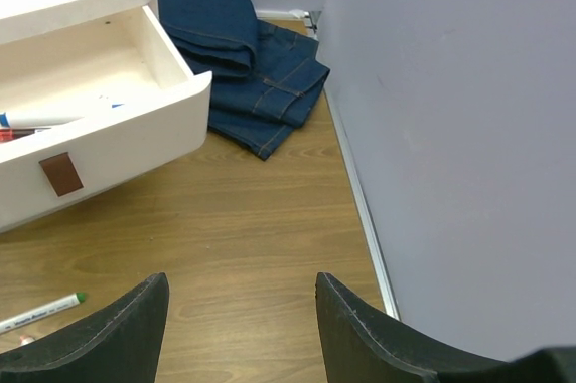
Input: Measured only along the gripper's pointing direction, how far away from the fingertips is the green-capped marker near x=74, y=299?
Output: 0.141 m.
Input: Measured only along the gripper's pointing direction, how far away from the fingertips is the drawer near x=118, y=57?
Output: 0.301 m.
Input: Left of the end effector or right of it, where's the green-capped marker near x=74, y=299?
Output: Left.
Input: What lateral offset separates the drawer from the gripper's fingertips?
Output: 0.128 m to the left.
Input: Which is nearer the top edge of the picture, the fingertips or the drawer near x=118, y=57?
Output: The drawer near x=118, y=57.
